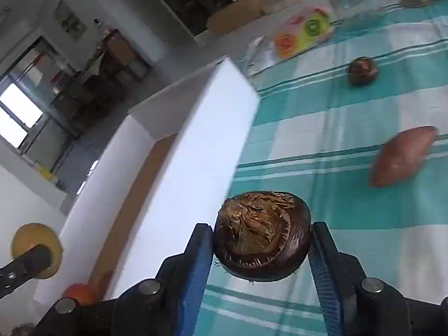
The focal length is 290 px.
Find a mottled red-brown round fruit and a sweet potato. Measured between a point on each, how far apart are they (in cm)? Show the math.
Mottled red-brown round fruit: at (260, 241), depth ≈ 10.5 cm
Sweet potato: at (400, 158), depth ≈ 23.4 cm
Offset across the image ≈ 12.7 cm
Depth offset = 23.4 - 10.5 = 12.9 cm
Total distance = √(offset across the image² + depth offset²) = √(12.7² + 12.9²) = 18.1 cm
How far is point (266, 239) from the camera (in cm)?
10.5
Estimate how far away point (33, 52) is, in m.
4.070
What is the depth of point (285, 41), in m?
0.528
